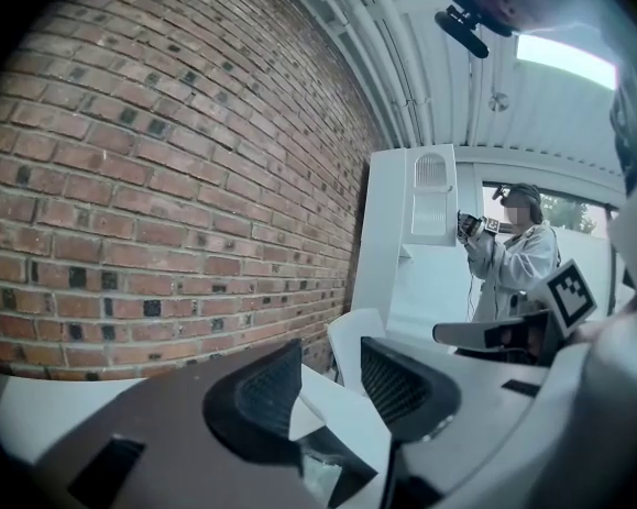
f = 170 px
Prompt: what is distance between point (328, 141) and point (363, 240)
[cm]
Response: 59.5 cm

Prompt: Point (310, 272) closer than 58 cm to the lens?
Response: no

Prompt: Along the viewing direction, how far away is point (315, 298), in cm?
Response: 80.2 cm

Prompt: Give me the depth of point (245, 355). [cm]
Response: 7.2 cm

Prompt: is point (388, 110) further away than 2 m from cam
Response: no

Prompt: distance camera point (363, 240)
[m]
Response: 1.002 m

